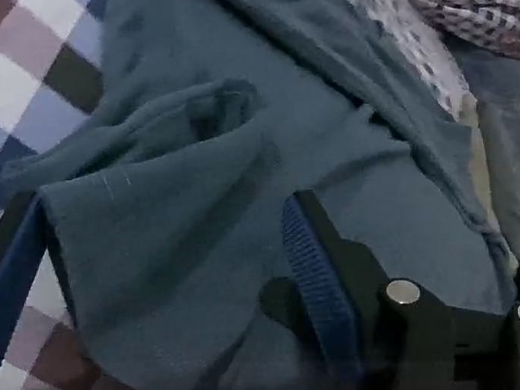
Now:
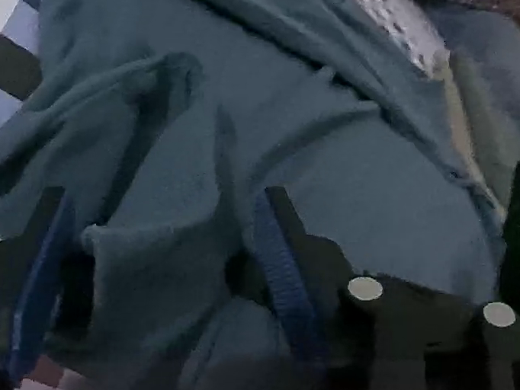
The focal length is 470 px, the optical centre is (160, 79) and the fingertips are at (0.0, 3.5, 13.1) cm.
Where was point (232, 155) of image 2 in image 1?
[278, 186]
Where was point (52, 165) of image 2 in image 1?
[121, 181]
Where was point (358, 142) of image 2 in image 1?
[391, 181]
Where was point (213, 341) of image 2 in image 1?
[246, 363]
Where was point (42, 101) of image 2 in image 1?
[111, 116]
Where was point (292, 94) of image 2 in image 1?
[334, 129]
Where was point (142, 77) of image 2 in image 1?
[204, 101]
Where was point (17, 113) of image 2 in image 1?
[83, 125]
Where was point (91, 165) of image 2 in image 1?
[157, 185]
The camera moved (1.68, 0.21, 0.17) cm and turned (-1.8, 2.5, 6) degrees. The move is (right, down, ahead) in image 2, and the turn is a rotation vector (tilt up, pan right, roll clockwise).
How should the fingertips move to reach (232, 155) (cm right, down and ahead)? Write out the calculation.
Match in image 1: (278, 186)
Lens distortion: too large to triangulate
Estimated depth ≈ 20.2 cm
Right of the camera ≈ 3.2 cm
Down from the camera ≈ 3.4 cm
Offset = (right, down, depth) − fingertips = (3.2, 3.4, 20.2) − (0.0, 3.5, 13.1) = (3.2, -0.1, 7.1) cm
Between the fingers? no
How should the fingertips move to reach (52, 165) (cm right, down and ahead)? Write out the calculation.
Match in image 1: (121, 181)
Lens distortion: small
Corrected for the turn = (121, 181) rotated by (1.8, -2.5, -6) degrees = (111, 171)
Parallax in x = 111 − 52 = 59 px
Pixels from centre = 111 − 160 = -49 px
Depth = (focal length × move right − pixels from centre × move ahead) ÷ parallax = (470 × 1.68 − (-49) × 0.17) ÷ 59 = (789.6 − (-8.33)) ÷ 59 = 797.93 ÷ 59 = 13.5 cm
Right of the camera ≈ -3.2 cm
Down from the camera ≈ 2.6 cm
Offset = (right, down, depth) − fingertips = (-3.2, 2.6, 13.5) − (0.0, 3.5, 13.1) = (-3.2, -0.9, 0.4) cm
Between the fingers? maybe
